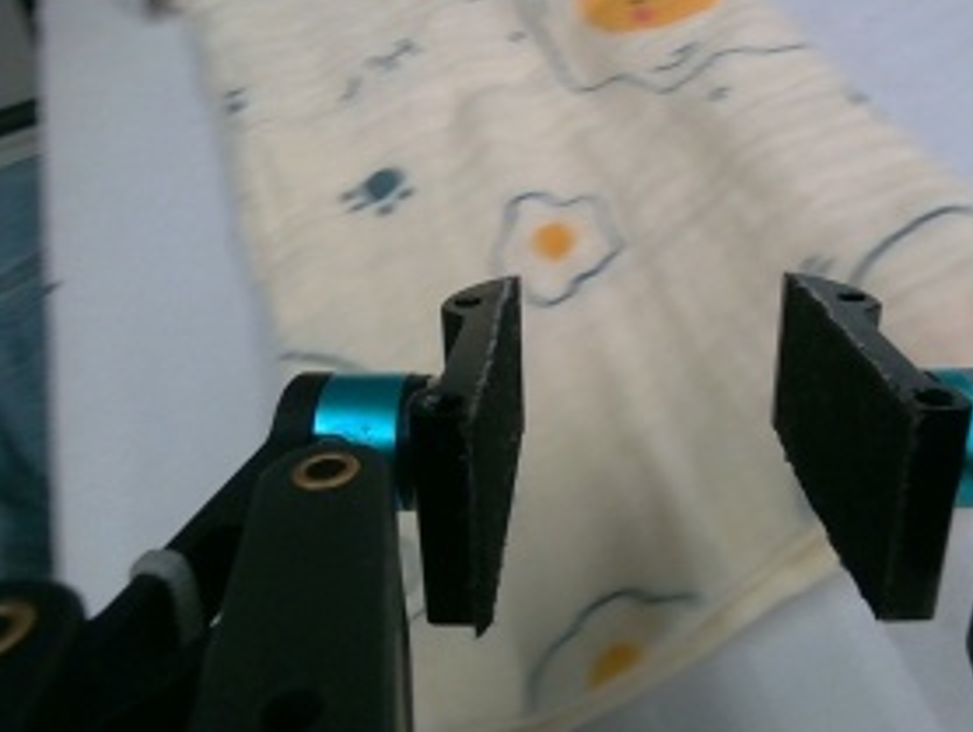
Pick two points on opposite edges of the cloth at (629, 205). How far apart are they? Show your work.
Physical span ≈ 14.4 cm
Endpoints: (280, 341), (877, 110)
Span in the image = √((877 − 280)² + (341 − 110)²) = 640 px
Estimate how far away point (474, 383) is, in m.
0.074
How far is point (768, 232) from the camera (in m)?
0.163
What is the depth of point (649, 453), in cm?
13.8
